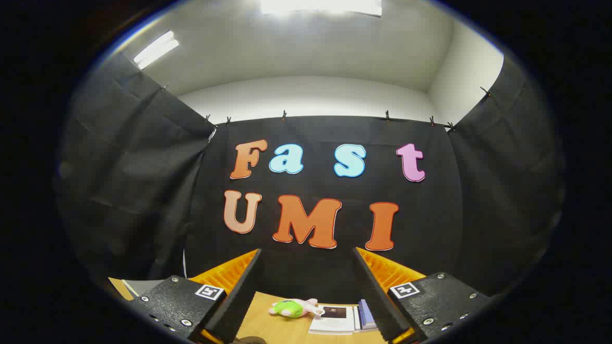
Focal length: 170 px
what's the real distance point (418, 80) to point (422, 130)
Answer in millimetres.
1809 mm
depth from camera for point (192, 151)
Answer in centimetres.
125.2 cm
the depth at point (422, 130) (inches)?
40.7 in
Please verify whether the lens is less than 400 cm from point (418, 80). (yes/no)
yes
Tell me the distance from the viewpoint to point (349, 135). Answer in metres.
1.137 m
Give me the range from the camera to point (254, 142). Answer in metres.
1.315 m
